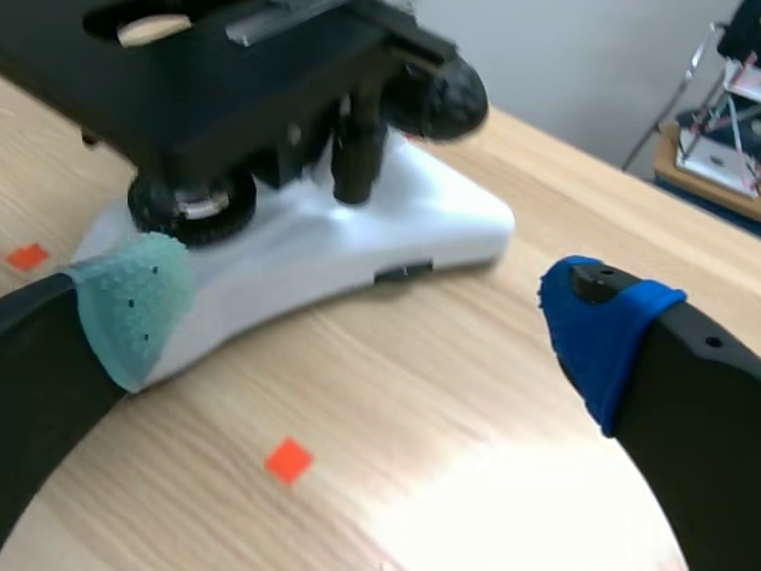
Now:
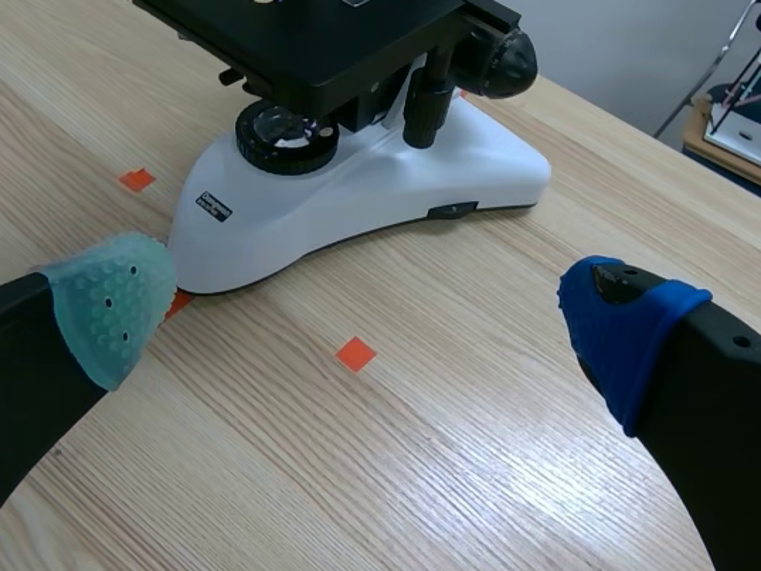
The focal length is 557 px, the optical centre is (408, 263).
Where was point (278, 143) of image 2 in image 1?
[179, 211]
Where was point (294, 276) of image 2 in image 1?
[214, 367]
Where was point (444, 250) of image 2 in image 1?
[396, 319]
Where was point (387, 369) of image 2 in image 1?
[328, 477]
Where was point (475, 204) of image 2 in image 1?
[430, 263]
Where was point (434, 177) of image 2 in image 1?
[377, 237]
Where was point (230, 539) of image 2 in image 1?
out of view
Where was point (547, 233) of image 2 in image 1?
[515, 289]
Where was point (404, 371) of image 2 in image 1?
[350, 480]
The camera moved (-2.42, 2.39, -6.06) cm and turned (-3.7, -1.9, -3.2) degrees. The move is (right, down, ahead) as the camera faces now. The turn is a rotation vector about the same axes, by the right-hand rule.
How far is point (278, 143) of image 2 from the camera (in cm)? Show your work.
Same point in image 1: (179, 211)
Lens distortion: small
With the camera's turn undone = (179, 211) rotated by (3.7, 1.9, 3.2) degrees = (203, 163)
Shift in x = 203 - 278 = -75 px
Pixels from centre = 203 - 408 = -205 px
Depth = (focal length × move right - pixels from centre × move ahead) / shift = (557 × (-2.42) - (-205) × (-6.06)) / (-75) = (-1347.94 - 1242.3) / (-75) = -2590.24 / (-75) = 34.5 cm
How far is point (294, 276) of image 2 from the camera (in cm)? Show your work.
Same point in image 1: (214, 367)
Lens distortion: small
With the camera's turn undone = (214, 367) rotated by (3.7, 1.9, 3.2) degrees = (232, 319)
Shift in x = 232 - 294 = -62 px
Pixels from centre = 232 - 408 = -176 px
Depth = (focal length × move right - pixels from centre × move ahead) / shift = (557 × (-2.42) - (-176) × (-6.06)) / (-62) = (-1347.94 - 1066.56) / (-62) = -2414.5 / (-62) = 38.9 cm
